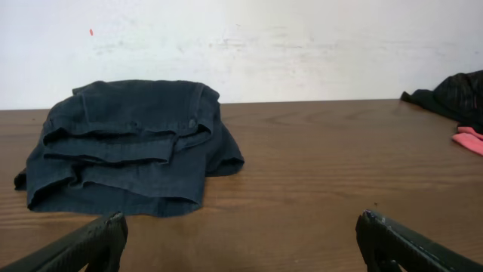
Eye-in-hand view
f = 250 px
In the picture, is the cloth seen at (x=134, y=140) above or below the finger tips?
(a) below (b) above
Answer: (b)
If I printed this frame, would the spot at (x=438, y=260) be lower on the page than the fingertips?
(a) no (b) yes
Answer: (b)
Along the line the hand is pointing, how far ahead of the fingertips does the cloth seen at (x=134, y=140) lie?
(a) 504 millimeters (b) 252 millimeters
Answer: (b)
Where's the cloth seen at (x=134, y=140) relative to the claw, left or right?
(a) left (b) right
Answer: (a)
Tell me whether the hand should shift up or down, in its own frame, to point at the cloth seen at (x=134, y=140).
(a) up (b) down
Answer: (b)
